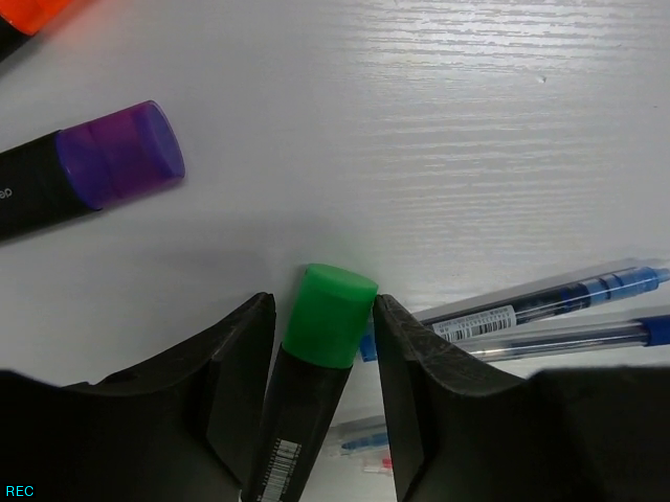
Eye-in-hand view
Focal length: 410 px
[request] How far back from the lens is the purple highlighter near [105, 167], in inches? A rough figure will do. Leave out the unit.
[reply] 5
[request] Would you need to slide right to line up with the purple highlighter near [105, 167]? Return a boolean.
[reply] false
